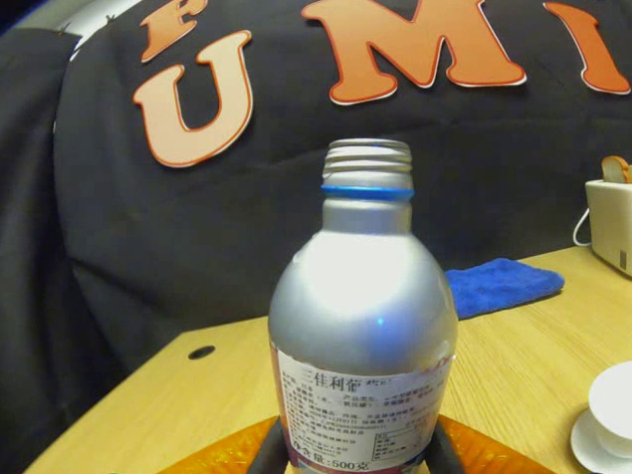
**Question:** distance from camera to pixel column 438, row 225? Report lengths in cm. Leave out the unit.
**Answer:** 52.5

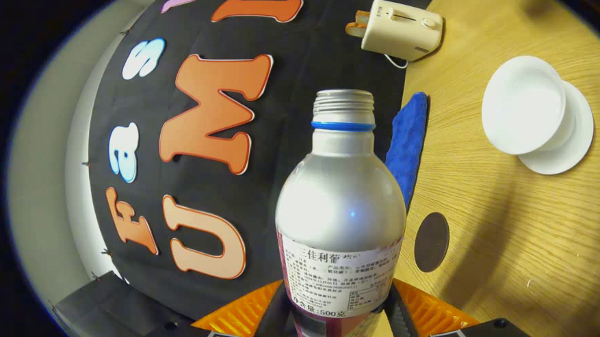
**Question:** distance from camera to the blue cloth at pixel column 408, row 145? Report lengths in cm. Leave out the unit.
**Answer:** 37.5

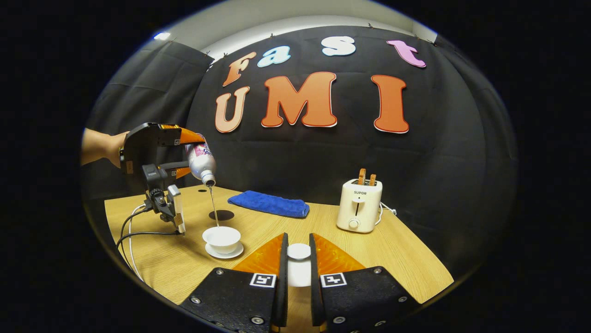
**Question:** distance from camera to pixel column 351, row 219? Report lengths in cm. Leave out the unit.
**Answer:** 37.3

